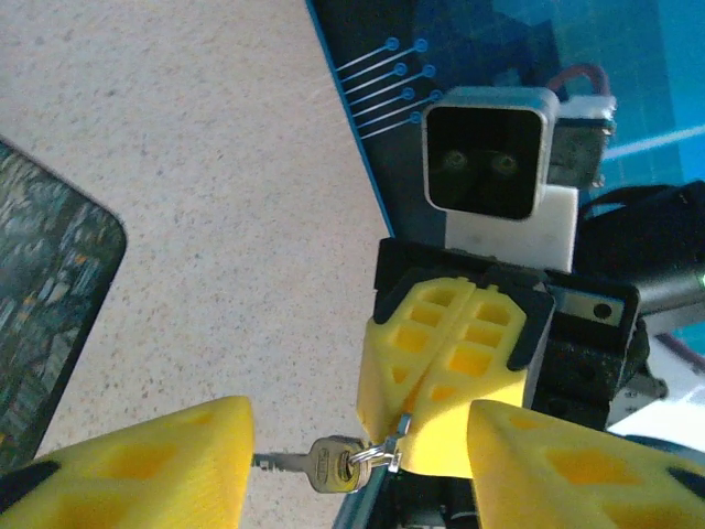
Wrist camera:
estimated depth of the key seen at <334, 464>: 11.2 centimetres.
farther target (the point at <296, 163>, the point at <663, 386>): The point at <296, 163>.
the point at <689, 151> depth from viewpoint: 55.1 centimetres.
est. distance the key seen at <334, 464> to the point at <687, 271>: 18.2 centimetres.
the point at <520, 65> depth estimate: 58.2 centimetres.
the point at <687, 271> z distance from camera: 19.1 centimetres.
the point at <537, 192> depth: 15.0 centimetres.
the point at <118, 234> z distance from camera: 18.7 centimetres.
